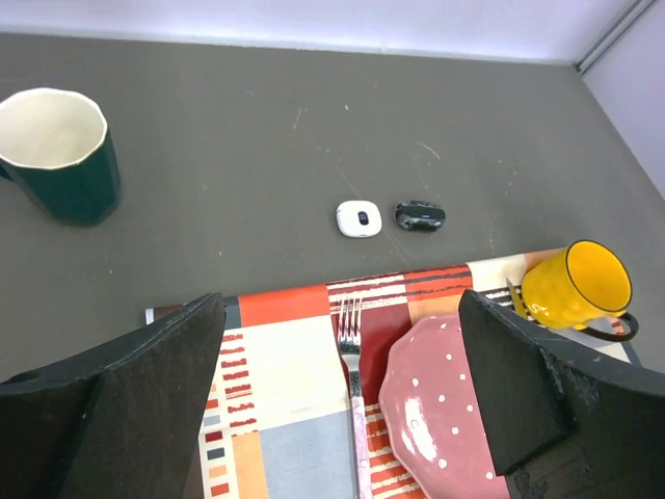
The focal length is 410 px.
Between the white charging case seen at (358, 217) and the fork seen at (349, 316), the distance is 11.7 centimetres.
Looking at the dark green ceramic mug seen at (56, 146) and the fork seen at (349, 316), the one further back is the fork.
The camera sees the white charging case seen at (358, 217) at a depth of 47.6 centimetres.
